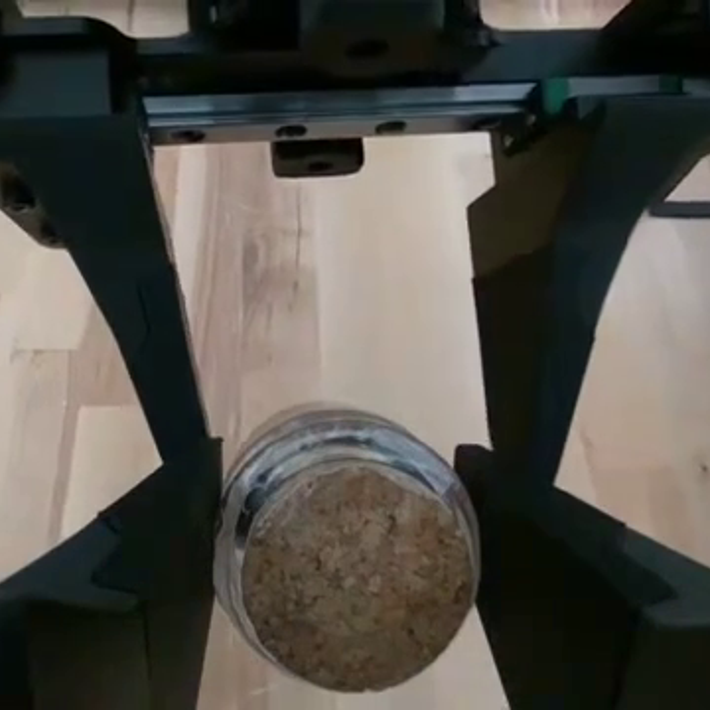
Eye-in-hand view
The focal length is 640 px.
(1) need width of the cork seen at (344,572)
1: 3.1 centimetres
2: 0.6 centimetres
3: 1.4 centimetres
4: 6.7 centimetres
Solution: 1
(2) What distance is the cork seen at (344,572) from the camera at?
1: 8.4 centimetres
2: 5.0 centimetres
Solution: 1
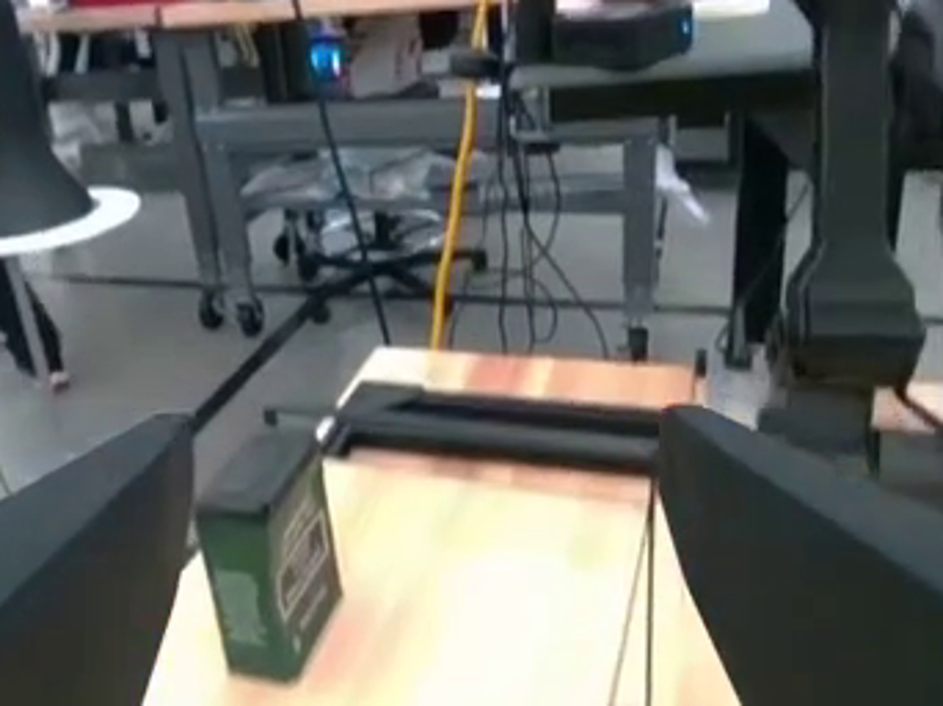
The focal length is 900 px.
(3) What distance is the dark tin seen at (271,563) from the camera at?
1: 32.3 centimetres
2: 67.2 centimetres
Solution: 1
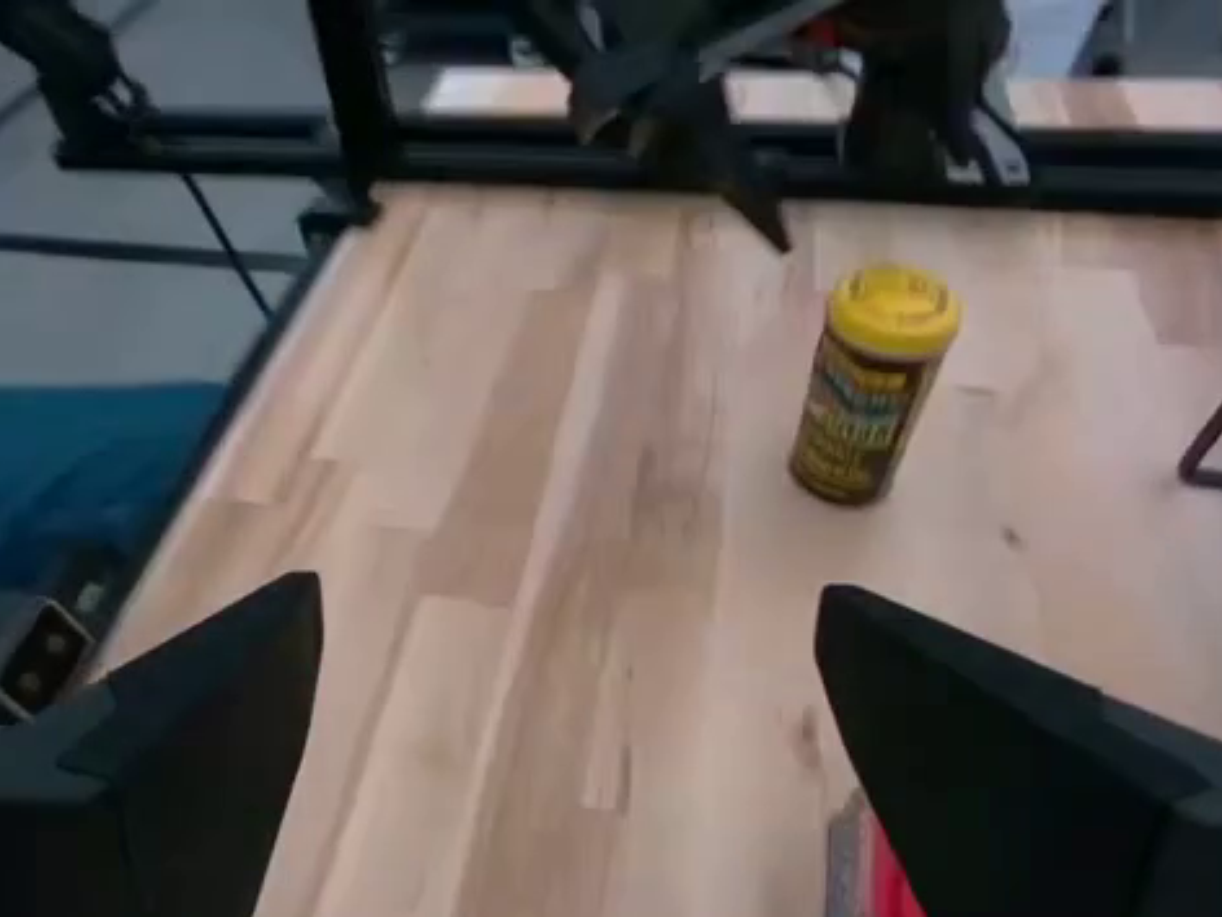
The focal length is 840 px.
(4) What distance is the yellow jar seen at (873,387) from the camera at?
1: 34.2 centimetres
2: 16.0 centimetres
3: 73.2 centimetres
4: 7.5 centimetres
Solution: 1
